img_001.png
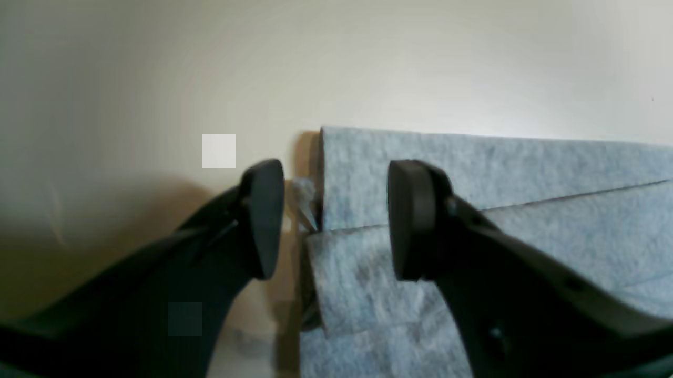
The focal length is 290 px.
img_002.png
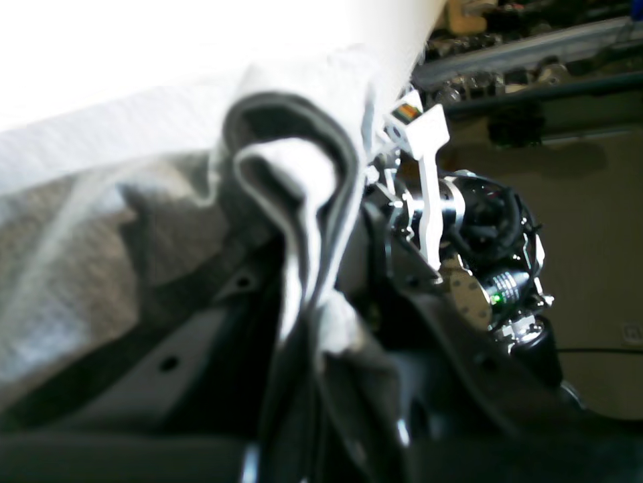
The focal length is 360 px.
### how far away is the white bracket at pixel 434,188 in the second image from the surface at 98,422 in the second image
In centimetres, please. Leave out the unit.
23.6

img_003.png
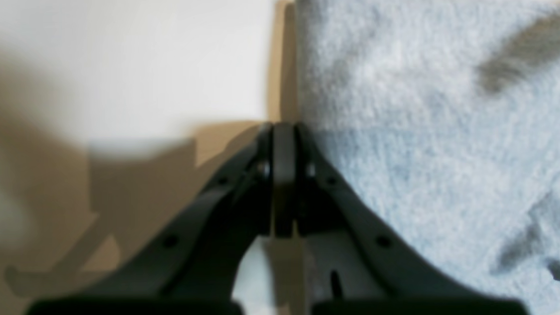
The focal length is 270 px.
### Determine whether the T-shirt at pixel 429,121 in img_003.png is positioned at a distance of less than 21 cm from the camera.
Yes

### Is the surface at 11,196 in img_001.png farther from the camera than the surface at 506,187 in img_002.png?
No

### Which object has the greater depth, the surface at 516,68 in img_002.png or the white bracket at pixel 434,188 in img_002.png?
surface at 516,68 in img_002.png

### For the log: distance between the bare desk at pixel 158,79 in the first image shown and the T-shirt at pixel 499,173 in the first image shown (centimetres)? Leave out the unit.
22.0

